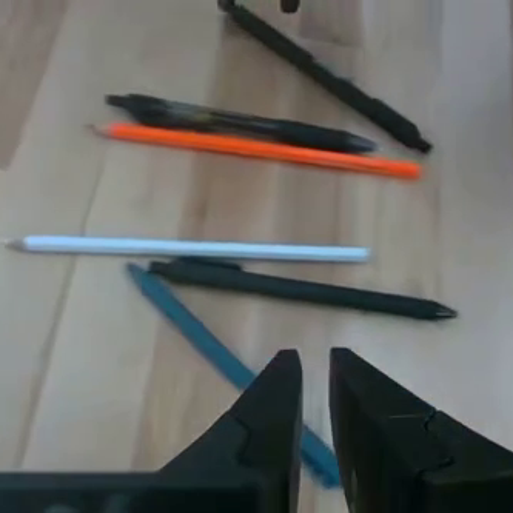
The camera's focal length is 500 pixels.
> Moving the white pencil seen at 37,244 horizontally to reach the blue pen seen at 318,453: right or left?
right
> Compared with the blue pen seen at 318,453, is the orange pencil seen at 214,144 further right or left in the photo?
left
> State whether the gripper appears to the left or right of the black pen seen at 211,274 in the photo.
right
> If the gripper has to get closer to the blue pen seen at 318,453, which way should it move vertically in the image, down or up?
down
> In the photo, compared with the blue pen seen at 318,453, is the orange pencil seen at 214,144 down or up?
up
